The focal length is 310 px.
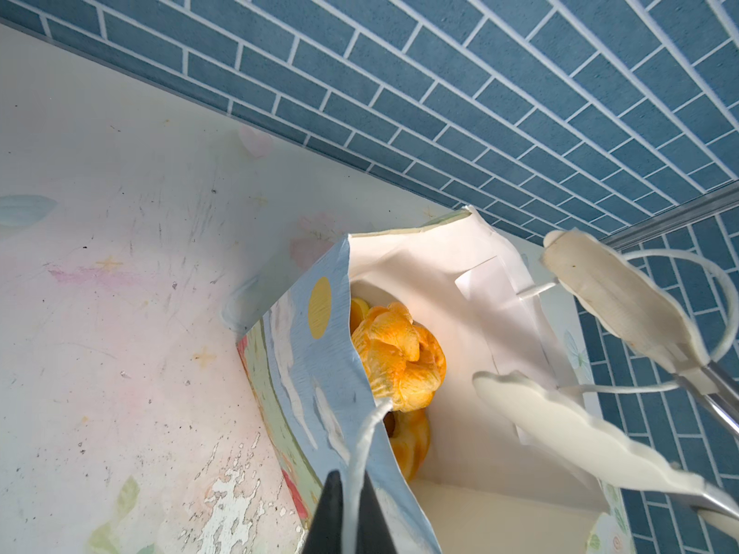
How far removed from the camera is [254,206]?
0.437 metres

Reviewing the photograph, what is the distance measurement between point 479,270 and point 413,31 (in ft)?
1.085

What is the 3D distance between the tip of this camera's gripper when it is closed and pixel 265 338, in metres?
0.153

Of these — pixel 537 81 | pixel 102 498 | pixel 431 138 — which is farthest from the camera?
pixel 431 138

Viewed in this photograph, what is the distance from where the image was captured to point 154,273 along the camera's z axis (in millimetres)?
340

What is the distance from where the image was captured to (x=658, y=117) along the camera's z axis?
529mm

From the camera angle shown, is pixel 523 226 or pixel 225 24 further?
pixel 523 226

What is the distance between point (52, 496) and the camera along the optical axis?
0.775 ft

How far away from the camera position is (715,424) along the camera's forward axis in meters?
0.618

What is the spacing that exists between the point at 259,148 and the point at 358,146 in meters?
0.163

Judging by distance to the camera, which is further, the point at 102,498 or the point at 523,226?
the point at 523,226

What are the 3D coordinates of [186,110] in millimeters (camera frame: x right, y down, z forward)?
(-258, -216, 435)

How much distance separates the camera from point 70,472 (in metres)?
0.248

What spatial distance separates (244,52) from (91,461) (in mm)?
467

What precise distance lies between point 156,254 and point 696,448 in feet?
3.217

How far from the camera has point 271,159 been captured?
0.482m

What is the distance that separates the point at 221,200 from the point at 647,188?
790mm

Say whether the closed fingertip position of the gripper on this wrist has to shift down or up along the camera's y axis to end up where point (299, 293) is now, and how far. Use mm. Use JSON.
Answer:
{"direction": "up", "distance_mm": 48}

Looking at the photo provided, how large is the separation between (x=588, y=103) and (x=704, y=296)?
479 millimetres

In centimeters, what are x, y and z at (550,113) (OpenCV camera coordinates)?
(27.0, -22.7, 51.2)

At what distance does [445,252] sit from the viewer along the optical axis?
0.699 ft

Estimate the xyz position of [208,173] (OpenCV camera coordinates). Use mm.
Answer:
(-221, -129, 419)

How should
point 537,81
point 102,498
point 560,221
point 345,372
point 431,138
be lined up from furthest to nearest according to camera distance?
1. point 560,221
2. point 431,138
3. point 537,81
4. point 102,498
5. point 345,372

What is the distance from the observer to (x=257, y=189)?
1.475 feet

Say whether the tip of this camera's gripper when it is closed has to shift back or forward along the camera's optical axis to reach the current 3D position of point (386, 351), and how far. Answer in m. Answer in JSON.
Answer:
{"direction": "forward", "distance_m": 0.125}

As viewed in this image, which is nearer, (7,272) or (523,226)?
(7,272)

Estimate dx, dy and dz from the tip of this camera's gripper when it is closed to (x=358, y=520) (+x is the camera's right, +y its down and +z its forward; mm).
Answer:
(5, -6, -22)
